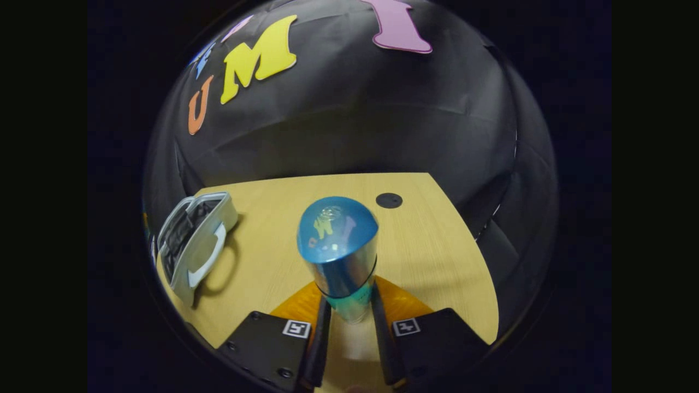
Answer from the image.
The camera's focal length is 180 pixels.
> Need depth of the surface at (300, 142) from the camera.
528 millimetres
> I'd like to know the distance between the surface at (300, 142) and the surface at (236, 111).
296 millimetres
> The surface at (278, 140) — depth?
526 millimetres
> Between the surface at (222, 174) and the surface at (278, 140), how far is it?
332 millimetres
